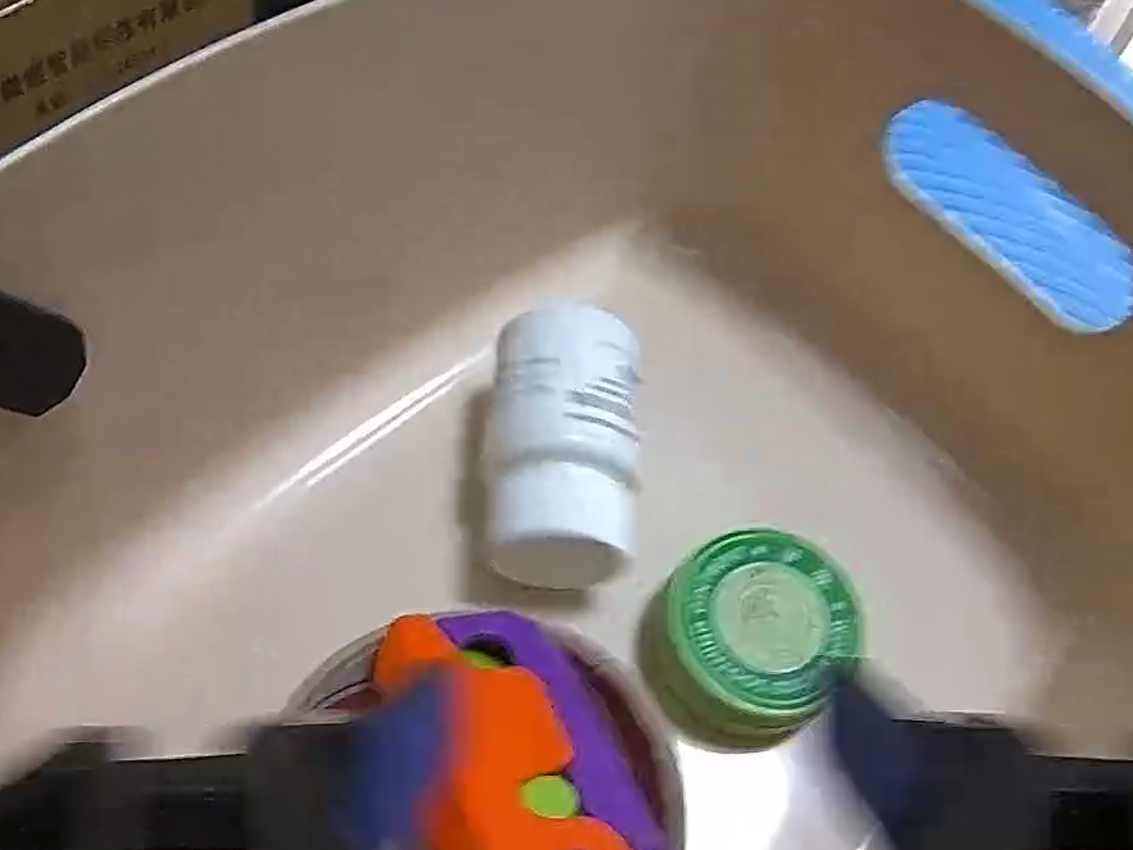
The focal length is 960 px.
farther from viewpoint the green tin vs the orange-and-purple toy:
The green tin
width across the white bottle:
3.6 centimetres
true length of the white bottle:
7.0 centimetres
